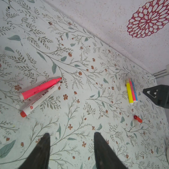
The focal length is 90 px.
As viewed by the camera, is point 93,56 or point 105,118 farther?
point 93,56

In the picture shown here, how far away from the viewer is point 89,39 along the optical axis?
1.442 ft

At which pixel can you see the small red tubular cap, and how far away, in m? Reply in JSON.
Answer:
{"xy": [137, 118], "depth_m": 0.447}

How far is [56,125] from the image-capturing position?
241mm

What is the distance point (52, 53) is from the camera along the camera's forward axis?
0.980 feet

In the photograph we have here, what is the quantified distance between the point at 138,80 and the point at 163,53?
0.228 m

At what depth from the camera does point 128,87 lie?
494 mm

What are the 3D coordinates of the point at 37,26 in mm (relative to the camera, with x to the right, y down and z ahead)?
(-156, -178, 293)

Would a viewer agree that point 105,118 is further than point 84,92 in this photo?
Yes

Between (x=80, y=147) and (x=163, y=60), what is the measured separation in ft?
2.447

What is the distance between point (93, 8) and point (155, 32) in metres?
0.336

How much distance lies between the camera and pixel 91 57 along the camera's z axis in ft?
1.344

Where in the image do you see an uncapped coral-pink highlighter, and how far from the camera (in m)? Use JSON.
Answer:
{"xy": [39, 88], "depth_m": 0.230}

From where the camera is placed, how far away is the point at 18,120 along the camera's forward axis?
0.639 feet

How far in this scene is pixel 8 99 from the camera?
0.636ft

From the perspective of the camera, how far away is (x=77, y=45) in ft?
1.257

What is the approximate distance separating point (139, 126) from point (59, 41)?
1.596 ft

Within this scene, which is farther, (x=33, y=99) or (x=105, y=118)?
(x=105, y=118)

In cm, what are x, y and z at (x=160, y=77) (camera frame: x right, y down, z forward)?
(56.8, -4.8, 80.0)
